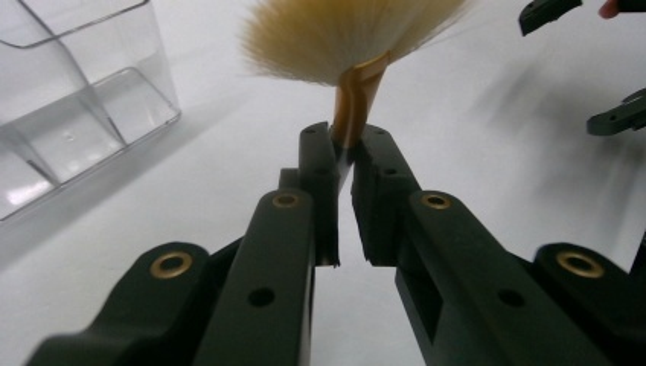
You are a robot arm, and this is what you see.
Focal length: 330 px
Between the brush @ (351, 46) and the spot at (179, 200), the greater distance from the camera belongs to the spot at (179, 200).
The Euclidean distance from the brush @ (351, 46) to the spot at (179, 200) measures 6 in.
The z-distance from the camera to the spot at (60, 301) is 7 in.
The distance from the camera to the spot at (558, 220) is 10 in.
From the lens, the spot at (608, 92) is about 13 in away.
